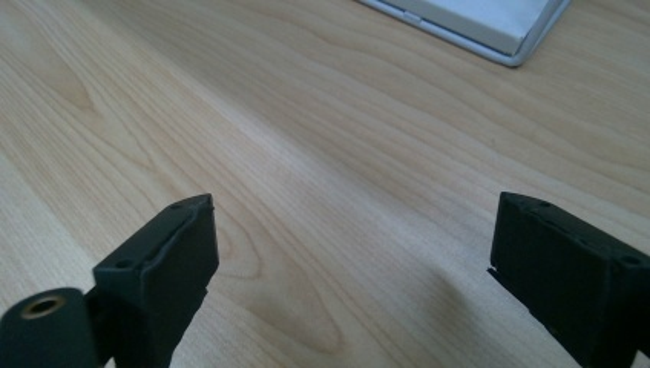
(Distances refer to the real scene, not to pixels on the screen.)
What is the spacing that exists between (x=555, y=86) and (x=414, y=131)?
7.6cm

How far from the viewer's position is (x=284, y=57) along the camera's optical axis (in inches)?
6.90

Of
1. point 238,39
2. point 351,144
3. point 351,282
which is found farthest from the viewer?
point 238,39

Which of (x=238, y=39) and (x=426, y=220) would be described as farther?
(x=238, y=39)

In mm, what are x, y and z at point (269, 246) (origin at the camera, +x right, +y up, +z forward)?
(-21, -23, 126)

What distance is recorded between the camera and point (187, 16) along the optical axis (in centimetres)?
19.5

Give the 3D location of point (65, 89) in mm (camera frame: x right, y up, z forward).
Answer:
(-131, 48, 168)

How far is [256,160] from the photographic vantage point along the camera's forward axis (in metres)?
0.145

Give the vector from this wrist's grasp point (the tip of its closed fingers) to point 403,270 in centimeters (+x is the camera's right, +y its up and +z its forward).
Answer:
(2.0, -2.3, 0.8)

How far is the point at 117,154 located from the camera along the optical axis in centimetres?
14.7

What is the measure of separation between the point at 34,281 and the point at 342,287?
0.112m

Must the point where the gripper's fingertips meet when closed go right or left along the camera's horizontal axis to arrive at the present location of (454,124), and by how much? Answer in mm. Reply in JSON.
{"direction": "right", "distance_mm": 50}

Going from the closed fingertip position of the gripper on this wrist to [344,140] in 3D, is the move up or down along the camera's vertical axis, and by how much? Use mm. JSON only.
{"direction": "up", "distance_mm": 28}

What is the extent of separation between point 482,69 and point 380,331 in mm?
135

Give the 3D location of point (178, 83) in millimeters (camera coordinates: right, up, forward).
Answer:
(-74, 51, 168)

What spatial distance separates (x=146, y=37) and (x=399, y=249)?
178 mm

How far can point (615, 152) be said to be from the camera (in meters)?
0.141

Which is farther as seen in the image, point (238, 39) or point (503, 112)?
point (238, 39)

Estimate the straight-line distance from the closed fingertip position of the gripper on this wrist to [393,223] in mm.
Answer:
25

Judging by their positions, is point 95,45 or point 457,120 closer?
point 457,120

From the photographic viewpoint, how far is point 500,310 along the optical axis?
113 millimetres

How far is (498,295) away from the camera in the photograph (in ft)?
0.378

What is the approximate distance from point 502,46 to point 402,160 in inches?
3.14

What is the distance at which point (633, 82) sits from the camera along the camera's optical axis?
0.160m

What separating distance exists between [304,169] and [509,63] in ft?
0.381

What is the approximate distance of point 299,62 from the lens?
0.173 meters

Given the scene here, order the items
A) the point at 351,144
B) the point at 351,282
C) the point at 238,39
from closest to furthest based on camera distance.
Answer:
1. the point at 351,282
2. the point at 351,144
3. the point at 238,39
